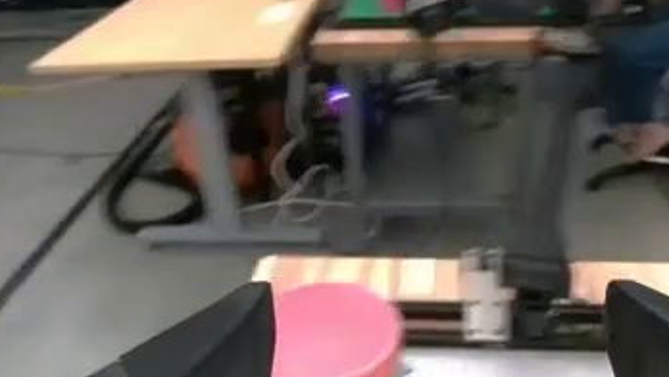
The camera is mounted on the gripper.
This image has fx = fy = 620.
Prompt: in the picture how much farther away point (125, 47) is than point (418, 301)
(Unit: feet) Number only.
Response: 3.8

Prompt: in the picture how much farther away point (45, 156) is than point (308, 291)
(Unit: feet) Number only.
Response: 7.1

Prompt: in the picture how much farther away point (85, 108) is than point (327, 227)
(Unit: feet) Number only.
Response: 3.7

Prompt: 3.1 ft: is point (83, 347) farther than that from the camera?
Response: Yes.

